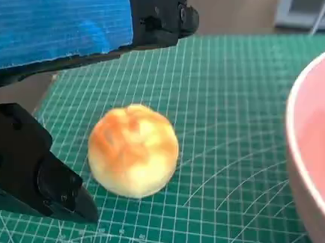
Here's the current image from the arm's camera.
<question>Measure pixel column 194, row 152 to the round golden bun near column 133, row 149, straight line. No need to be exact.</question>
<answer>roughly 7 cm</answer>
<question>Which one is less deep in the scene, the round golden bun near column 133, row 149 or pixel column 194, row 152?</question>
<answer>the round golden bun near column 133, row 149</answer>
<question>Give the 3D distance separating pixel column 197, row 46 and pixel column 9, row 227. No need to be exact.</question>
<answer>roughly 29 cm</answer>
